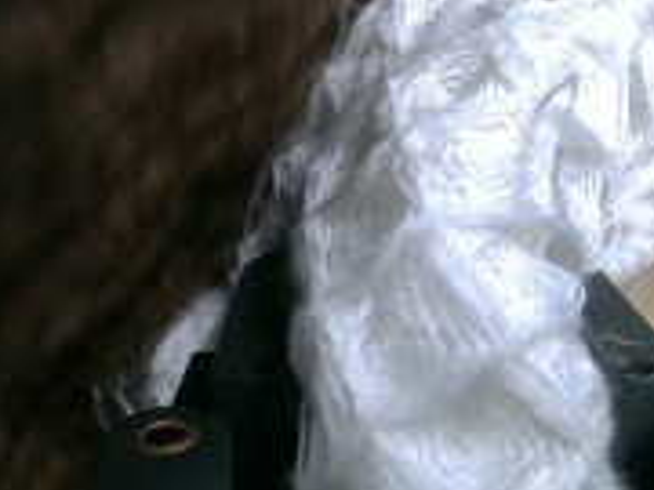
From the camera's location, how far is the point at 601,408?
0.069 m

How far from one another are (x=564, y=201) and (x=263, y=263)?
3.8 centimetres

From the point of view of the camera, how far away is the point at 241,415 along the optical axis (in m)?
0.077

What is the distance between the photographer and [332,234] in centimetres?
7.7

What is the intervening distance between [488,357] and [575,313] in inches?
0.49

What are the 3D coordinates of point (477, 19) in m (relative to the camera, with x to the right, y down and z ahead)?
(0.016, -0.023, 0.081)

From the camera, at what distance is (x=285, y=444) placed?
77mm

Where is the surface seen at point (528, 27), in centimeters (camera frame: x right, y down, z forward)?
(2.1, -2.2, 8.1)

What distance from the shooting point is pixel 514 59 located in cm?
7.9

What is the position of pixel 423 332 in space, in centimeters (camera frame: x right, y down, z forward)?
(0.8, 0.8, 6.8)

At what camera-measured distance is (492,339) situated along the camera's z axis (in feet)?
0.214

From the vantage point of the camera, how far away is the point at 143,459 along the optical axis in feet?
0.220

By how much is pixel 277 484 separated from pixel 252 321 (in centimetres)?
1.8

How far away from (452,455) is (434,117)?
0.103ft

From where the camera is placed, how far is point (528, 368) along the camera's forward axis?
6.5 centimetres

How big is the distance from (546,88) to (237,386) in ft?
0.140

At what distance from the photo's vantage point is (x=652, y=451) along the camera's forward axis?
74mm
